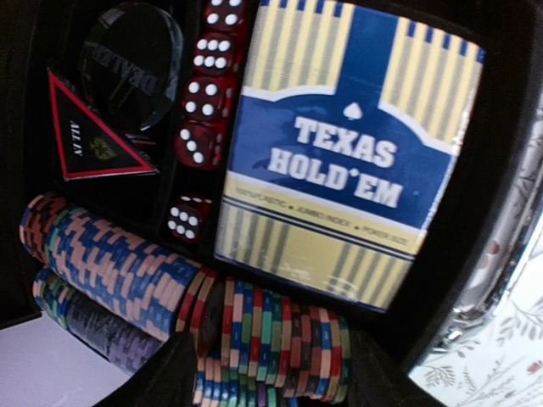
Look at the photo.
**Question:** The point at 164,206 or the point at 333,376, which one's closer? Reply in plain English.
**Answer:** Pretty sure it's the point at 333,376.

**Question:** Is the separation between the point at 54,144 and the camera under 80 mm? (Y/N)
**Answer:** N.

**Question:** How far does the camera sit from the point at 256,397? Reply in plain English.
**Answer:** Close to 106 mm.

